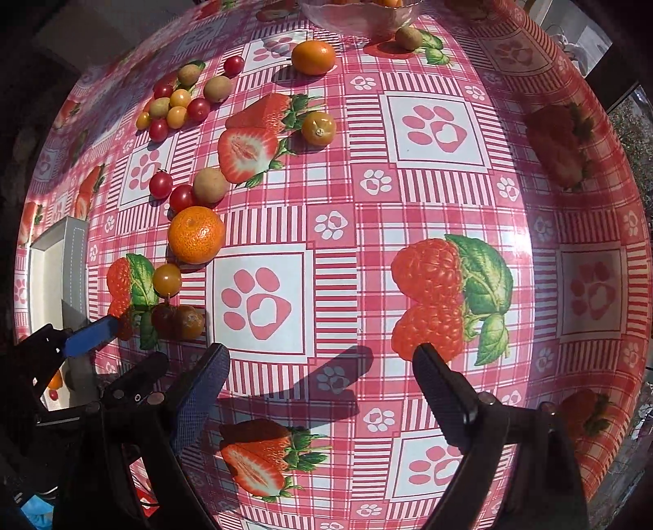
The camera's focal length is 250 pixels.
Is the point at (192, 131) less than 40 centimeters from the camera?
(A) No
(B) Yes
Answer: B
Is the point at (172, 405) less than 20 centimeters from the camera?
(A) No
(B) Yes
Answer: B
Is the point at (516, 306) less than 6 centimeters from the camera?
(A) No
(B) Yes
Answer: A
Is the point at (319, 336) less than 30 centimeters from the camera?
(A) No
(B) Yes
Answer: B
Is the point at (327, 220) less than 31 centimeters from the camera?
(A) Yes
(B) No
Answer: A
Is the point at (222, 336) less than 7.7 centimeters from the camera?
(A) No
(B) Yes
Answer: A
Compute the depth of the point at (413, 458) in camera coordinates.
(A) 2.9 centimeters
(B) 6.2 centimeters
(C) 13.4 centimeters
(D) 29.0 centimeters
Answer: C
Determine the distance from the point at (413, 458) to the point at (319, 336).
(A) 5.8 centimeters
(B) 11.4 centimeters
(C) 8.1 centimeters
(D) 16.1 centimeters
Answer: B
